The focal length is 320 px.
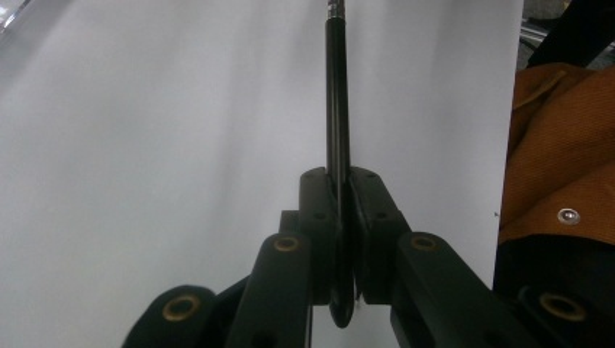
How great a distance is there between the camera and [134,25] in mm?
188

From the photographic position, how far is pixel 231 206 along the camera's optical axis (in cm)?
16.0

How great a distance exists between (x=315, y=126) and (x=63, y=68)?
0.145m

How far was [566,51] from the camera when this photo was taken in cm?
38.0

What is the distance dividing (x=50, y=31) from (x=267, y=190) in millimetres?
159

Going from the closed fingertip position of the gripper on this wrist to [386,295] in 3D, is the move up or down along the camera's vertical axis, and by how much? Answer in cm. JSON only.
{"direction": "down", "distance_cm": 2.4}

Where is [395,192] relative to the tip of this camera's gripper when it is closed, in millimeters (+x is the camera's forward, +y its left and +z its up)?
(58, -38, -2)

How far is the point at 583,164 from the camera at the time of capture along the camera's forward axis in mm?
210

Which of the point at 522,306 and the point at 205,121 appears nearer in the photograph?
the point at 522,306

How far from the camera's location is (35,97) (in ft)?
0.549

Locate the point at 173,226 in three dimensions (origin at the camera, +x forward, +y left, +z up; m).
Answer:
(0.154, 0.066, -0.026)

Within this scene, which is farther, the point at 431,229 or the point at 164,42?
the point at 164,42

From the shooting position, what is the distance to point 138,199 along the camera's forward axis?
0.513 ft

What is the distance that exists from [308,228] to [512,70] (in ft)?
0.671

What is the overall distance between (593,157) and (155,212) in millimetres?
272

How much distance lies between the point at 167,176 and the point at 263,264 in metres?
0.117

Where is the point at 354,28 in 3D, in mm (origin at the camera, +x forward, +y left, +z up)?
(205, -30, 96)

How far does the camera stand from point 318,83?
0.188 metres

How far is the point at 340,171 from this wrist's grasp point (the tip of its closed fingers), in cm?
1.1

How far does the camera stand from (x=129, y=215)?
153 mm

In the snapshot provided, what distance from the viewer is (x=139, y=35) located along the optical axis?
0.612ft

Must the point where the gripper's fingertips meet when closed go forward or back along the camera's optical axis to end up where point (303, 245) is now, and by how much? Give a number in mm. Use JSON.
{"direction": "back", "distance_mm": 43}

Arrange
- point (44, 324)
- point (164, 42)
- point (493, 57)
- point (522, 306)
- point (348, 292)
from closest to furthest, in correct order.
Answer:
point (522, 306)
point (348, 292)
point (44, 324)
point (164, 42)
point (493, 57)

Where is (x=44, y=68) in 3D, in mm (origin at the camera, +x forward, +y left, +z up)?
(173, 146, 59)

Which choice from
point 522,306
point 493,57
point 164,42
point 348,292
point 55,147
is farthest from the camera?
point 493,57

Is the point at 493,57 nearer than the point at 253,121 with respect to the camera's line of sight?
No

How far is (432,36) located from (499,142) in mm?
82
